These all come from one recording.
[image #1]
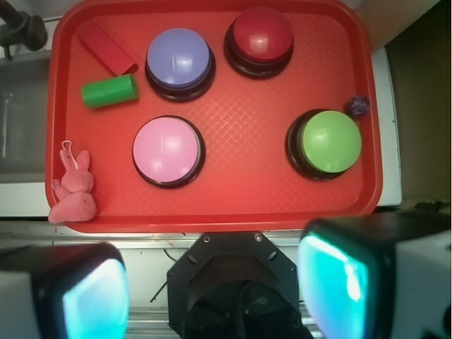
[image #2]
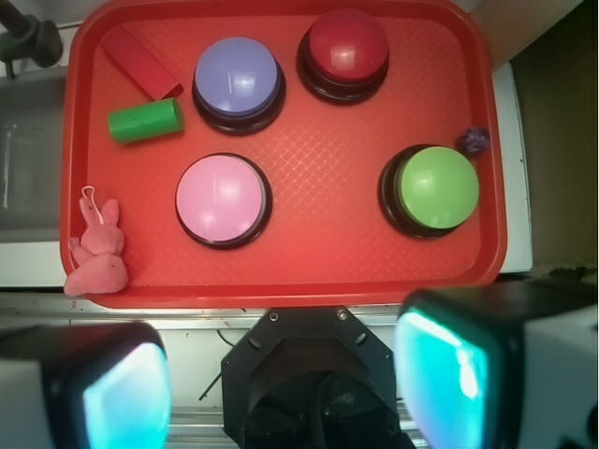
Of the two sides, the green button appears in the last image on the right.
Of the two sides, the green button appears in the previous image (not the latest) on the right.
